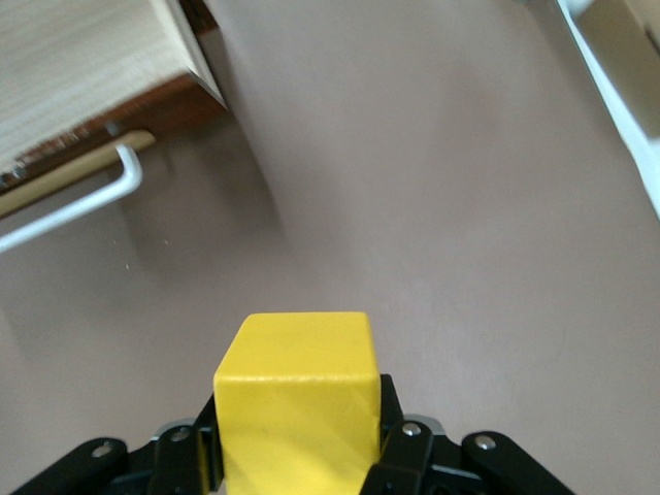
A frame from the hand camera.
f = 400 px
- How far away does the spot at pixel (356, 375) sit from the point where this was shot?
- That's 122 millimetres.
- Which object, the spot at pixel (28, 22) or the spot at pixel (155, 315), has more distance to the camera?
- Looks like the spot at pixel (155, 315).
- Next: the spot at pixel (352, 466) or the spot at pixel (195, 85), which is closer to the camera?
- The spot at pixel (352, 466) is closer to the camera.
